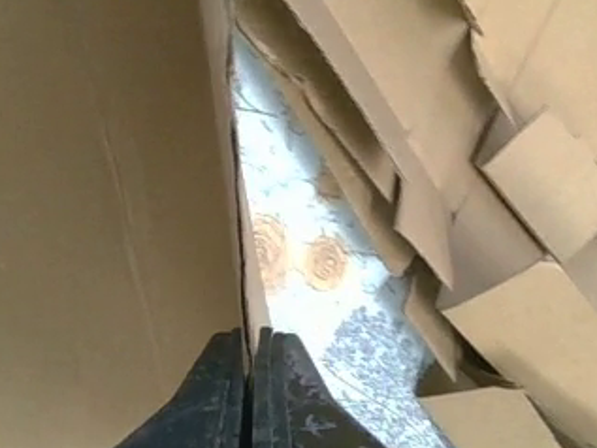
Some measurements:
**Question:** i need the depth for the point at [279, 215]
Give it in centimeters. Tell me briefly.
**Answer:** Estimated at 37.0 cm.

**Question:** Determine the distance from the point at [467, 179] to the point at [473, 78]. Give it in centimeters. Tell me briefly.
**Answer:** Close to 5.5 cm.

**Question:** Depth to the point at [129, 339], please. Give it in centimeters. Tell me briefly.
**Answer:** Maybe 28.4 cm.

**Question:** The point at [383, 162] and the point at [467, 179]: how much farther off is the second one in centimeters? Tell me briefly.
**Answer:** by 6.4 cm

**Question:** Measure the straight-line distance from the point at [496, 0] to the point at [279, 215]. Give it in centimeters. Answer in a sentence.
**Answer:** The distance is about 18.4 cm.

